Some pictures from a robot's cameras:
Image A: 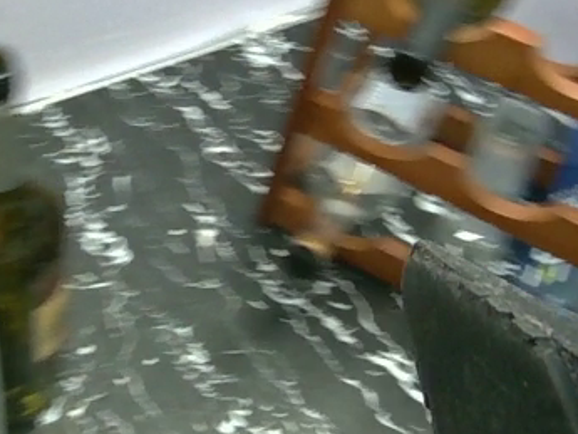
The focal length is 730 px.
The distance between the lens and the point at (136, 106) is 72 cm.
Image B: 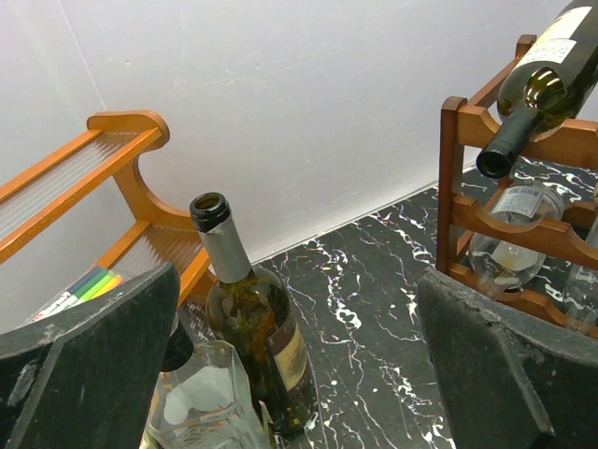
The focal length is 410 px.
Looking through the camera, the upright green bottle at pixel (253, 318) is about 33 cm away.
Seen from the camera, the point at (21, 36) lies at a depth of 44 cm.
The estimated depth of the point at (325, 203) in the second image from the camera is 70 cm.
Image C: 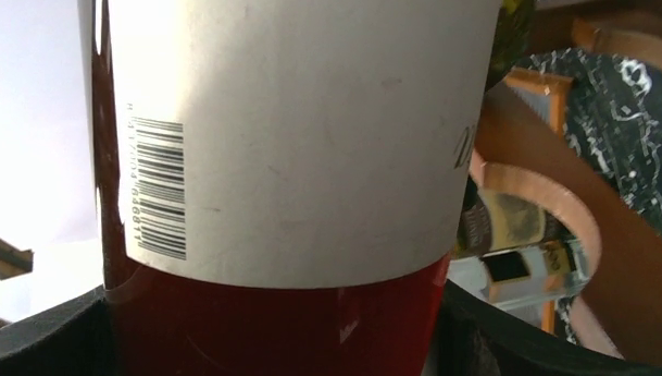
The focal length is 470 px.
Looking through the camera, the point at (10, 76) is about 60 cm away.
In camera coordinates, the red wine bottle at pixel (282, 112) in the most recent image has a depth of 7 cm.
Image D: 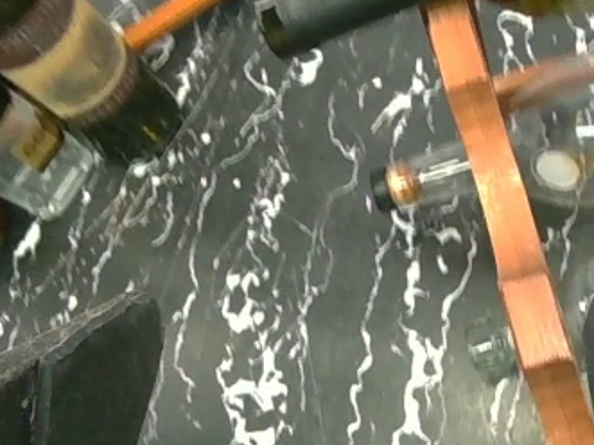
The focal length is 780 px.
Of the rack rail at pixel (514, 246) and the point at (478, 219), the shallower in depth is the rack rail at pixel (514, 246).
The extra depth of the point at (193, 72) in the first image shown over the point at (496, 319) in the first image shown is 66 cm.
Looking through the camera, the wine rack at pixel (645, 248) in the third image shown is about 16 cm away.
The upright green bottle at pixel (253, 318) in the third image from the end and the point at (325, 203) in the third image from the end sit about 39 cm from each other.
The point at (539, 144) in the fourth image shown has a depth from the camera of 46 cm.
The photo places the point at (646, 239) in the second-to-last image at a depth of 16 cm.
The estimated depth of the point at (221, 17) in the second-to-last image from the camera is 6 cm.
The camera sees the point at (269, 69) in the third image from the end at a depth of 56 cm.
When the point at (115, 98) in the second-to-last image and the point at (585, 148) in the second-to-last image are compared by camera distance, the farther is the point at (585, 148) in the second-to-last image.
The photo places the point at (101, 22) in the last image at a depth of 51 cm.
